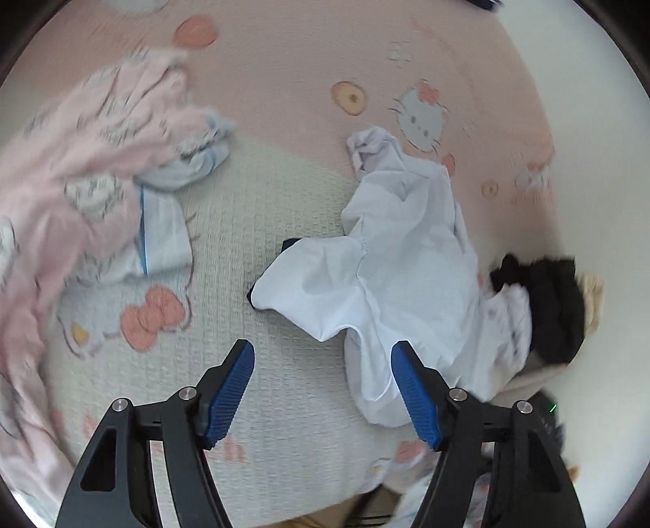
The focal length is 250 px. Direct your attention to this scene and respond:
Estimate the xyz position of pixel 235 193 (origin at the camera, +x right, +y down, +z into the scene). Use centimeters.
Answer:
(-7.5, -7.0, 19.8)

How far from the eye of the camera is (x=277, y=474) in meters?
0.151

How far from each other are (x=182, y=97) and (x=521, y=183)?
938 millimetres

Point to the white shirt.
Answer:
(406, 276)

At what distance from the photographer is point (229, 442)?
0.144 meters

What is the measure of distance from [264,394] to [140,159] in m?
0.199

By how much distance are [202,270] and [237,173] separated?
0.099 m

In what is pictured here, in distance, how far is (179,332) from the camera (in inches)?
5.70

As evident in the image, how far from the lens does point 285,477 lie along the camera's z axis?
15.3 centimetres

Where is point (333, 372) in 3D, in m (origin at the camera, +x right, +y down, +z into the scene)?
(0.010, 0.086, 0.210)

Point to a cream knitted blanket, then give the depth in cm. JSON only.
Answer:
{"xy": [284, 406], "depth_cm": 17.5}

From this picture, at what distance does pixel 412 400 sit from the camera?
0.083 meters

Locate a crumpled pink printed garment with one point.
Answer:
(73, 163)

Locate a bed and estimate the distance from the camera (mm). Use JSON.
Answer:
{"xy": [284, 61], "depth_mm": 271}

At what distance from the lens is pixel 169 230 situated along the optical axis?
148 millimetres

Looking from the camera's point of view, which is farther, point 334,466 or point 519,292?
point 519,292

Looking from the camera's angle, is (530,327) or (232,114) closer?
(232,114)

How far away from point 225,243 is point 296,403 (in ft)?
0.455

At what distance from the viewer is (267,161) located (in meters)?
0.230

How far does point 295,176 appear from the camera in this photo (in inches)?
9.69

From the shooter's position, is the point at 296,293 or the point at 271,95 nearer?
the point at 296,293
